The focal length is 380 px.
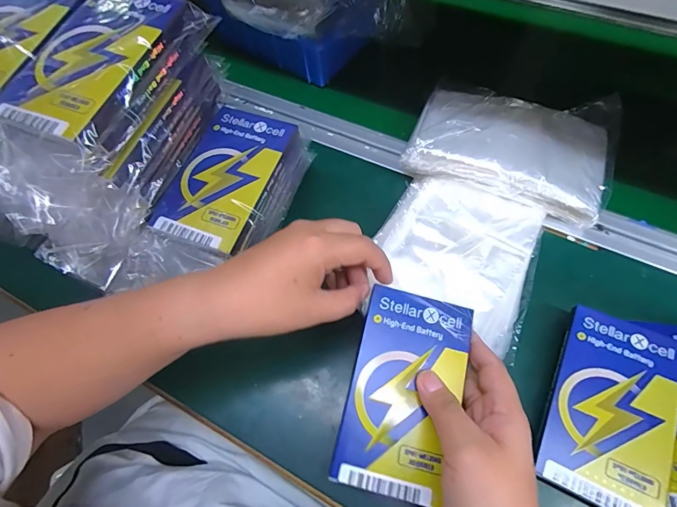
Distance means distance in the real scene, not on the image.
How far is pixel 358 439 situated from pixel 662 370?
22.9 cm

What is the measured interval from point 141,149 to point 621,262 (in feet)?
1.38

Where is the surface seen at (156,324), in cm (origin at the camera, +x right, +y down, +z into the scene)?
(-11.3, 4.4, 23.5)

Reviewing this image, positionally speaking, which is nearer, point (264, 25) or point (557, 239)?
point (557, 239)

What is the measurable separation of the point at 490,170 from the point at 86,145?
31.9cm

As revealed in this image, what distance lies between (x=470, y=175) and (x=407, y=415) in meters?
0.22

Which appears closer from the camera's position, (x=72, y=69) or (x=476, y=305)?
(x=72, y=69)

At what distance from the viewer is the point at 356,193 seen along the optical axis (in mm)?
391

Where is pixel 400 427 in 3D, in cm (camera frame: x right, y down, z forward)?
(4.2, 11.7, 25.5)

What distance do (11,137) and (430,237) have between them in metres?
0.33

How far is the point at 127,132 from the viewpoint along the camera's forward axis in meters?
0.26

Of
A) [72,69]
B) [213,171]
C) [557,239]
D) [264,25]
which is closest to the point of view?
[72,69]

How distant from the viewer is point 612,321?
29.9 cm

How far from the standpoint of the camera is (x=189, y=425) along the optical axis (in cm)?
40.7

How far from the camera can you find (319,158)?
1.347 ft

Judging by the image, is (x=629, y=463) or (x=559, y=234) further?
(x=559, y=234)

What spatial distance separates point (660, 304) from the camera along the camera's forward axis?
0.33 meters

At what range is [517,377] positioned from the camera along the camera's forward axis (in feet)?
1.01

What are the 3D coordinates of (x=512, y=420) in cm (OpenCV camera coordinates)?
(10.2, 9.9, 22.4)

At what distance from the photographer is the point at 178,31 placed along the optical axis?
0.910 ft

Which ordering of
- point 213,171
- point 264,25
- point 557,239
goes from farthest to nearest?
point 264,25
point 557,239
point 213,171

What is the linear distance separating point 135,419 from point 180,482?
0.14 meters

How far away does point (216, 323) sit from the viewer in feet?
0.77
